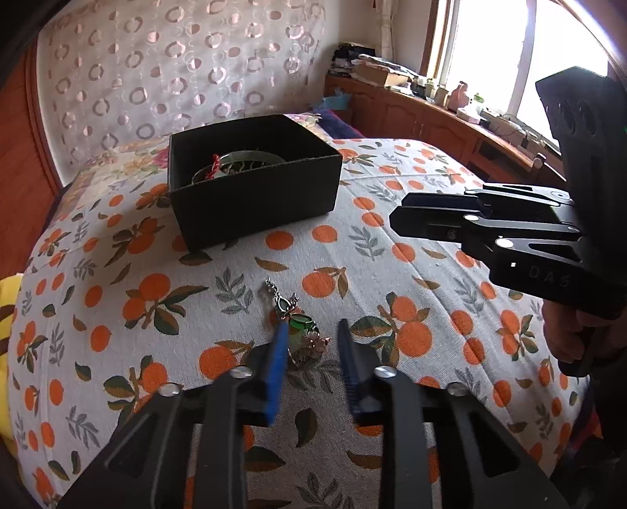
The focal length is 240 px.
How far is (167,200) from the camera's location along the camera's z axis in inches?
8.10

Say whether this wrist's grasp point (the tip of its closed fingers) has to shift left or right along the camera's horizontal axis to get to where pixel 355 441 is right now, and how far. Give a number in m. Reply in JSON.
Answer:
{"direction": "right", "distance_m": 0.022}

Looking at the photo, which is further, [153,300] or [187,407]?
[153,300]

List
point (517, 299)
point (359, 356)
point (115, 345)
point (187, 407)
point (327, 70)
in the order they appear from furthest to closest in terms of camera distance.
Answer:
point (327, 70), point (517, 299), point (115, 345), point (359, 356), point (187, 407)

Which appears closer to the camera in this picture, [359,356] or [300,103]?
[359,356]

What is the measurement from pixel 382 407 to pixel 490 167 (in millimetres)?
1340

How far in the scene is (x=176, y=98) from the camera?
1275 mm

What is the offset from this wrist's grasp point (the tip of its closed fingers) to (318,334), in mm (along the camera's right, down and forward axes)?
(3, 3, 1)

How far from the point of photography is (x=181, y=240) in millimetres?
173

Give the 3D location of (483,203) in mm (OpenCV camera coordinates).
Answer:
(110, -41, 124)

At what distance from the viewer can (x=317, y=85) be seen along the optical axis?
1715 millimetres

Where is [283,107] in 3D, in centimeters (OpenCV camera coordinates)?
(-25.9, -138.8, 175.6)

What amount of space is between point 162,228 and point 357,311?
6.89 inches

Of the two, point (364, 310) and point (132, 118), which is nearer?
point (364, 310)

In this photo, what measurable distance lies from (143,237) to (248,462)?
0.620ft

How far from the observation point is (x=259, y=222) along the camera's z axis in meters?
0.177

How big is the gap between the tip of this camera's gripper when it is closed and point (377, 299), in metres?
0.052

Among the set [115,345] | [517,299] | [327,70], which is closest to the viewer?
[115,345]

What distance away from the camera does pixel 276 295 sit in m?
0.150

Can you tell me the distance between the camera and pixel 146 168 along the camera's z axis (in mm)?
761

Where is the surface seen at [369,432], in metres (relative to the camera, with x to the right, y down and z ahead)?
(0.029, 0.087, 0.101)

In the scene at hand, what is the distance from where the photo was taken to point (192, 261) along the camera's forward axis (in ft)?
0.529

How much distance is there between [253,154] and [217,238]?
0.104 metres

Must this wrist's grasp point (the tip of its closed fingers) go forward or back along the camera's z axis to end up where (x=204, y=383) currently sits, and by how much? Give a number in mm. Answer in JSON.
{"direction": "back", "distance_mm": 20}

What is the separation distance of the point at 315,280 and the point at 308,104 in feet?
7.286

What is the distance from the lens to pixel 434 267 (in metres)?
0.180

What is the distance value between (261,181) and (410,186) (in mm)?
189
